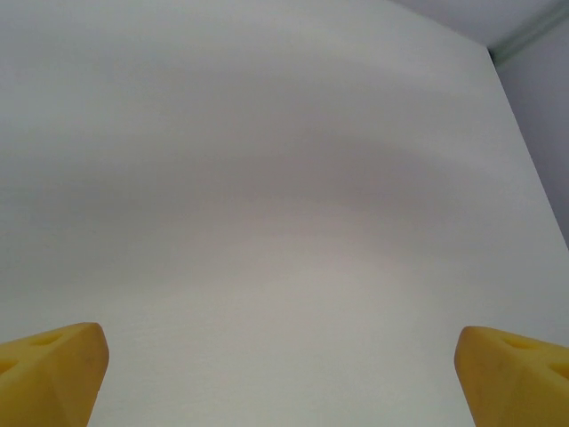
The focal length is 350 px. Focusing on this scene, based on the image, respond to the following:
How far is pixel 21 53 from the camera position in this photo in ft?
0.807

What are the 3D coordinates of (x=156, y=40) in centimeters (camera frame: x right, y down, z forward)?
(-11.1, -15.4, 30.7)

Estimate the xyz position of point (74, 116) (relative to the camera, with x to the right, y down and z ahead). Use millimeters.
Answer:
(-150, -70, 250)

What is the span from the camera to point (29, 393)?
66mm

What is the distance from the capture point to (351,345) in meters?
0.308

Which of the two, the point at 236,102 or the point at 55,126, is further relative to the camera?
the point at 236,102

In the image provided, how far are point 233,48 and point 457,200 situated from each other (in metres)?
0.346

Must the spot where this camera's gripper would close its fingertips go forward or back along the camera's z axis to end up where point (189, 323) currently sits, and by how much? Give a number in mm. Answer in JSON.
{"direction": "forward", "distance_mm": 152}

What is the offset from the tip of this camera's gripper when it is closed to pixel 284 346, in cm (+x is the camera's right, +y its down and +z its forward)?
(0.1, 7.1, 18.3)

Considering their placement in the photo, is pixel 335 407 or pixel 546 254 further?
pixel 546 254

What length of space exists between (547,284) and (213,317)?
20.89 inches

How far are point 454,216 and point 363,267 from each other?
0.626 ft

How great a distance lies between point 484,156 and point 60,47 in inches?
22.56

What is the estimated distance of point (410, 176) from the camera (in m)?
0.434

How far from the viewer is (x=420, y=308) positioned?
0.368 m

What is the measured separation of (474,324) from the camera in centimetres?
40.3

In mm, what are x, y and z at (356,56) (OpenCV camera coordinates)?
(100, -208, 461)

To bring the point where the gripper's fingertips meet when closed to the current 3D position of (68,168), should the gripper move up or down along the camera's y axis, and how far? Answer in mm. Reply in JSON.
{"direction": "up", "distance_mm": 65}

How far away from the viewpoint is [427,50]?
571mm

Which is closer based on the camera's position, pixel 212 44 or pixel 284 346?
pixel 284 346

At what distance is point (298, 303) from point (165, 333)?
0.111m

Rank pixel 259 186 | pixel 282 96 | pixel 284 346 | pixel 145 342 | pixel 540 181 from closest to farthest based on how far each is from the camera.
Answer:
pixel 145 342
pixel 284 346
pixel 259 186
pixel 282 96
pixel 540 181

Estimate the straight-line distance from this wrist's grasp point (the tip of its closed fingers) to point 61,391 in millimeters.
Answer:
53

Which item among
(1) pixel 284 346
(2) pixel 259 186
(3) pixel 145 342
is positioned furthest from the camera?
(2) pixel 259 186

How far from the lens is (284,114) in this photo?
358 millimetres

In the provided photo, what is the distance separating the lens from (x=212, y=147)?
0.990 feet

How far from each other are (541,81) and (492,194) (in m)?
0.356
